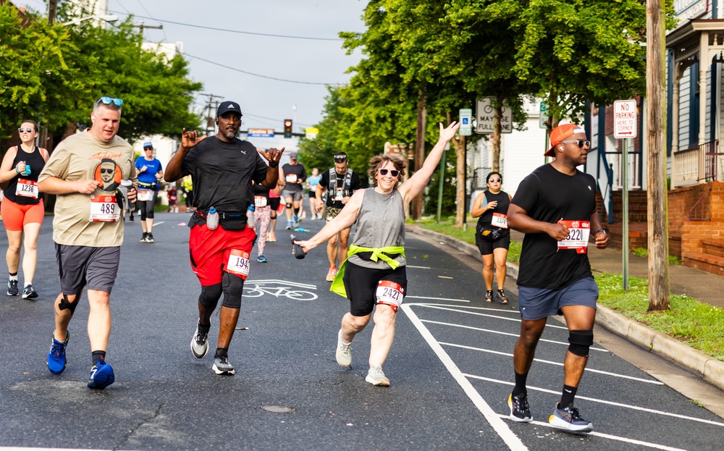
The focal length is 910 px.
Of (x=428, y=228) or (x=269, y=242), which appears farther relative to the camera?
(x=428, y=228)

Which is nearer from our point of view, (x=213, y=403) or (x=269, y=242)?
(x=213, y=403)

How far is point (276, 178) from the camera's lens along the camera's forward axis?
23.5ft

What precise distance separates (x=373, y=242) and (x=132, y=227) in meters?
18.4

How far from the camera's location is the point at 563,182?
6.06 meters

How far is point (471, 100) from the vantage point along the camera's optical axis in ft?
87.8

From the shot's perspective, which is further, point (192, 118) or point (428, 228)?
point (192, 118)

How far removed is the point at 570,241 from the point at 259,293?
6.65 meters

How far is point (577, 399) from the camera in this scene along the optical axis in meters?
6.88

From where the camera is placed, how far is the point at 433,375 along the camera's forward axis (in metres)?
7.40

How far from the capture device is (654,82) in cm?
1096

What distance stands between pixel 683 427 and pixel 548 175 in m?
1.98

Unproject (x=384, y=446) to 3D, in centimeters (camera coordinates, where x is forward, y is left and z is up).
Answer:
(528, -13, -128)

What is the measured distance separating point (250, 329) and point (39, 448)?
4.42 m

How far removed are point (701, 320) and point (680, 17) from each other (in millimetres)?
15932

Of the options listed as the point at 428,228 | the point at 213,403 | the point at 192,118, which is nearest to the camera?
the point at 213,403

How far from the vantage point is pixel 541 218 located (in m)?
6.07

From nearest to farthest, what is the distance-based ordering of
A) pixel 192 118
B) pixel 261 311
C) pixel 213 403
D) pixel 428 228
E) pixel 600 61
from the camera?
pixel 213 403
pixel 261 311
pixel 600 61
pixel 428 228
pixel 192 118

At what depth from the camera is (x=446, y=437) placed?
555 centimetres

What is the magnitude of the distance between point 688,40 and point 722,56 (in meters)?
1.17

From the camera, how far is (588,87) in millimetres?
17688

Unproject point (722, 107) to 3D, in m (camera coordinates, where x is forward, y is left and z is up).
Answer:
(21.17, -8.37, 2.74)

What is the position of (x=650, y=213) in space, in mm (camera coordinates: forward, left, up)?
(10844, -3428, 138)
